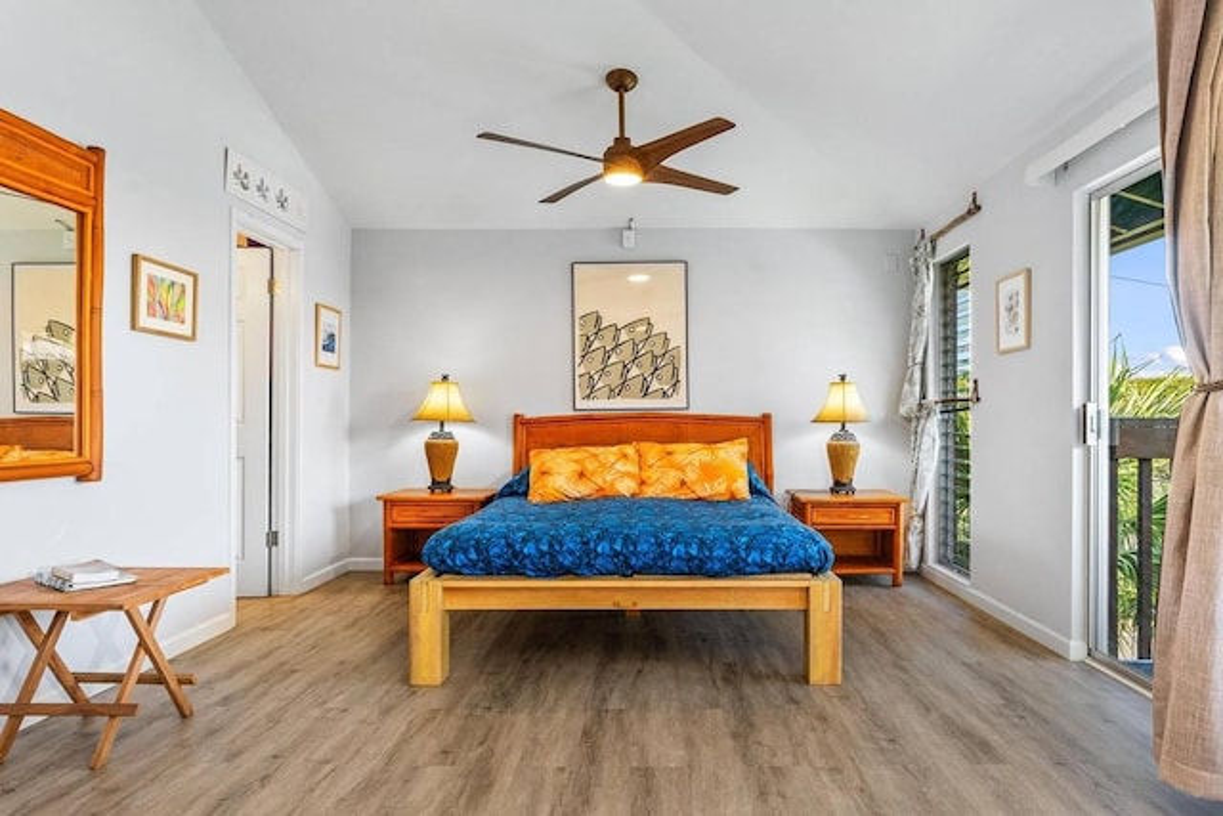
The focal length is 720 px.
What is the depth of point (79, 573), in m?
2.45
